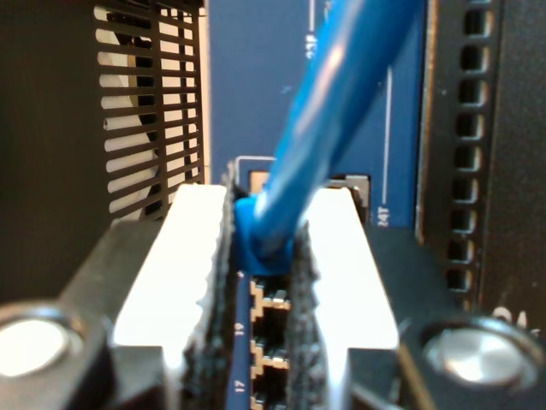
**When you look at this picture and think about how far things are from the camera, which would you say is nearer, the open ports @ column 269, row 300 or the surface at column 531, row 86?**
surface at column 531, row 86

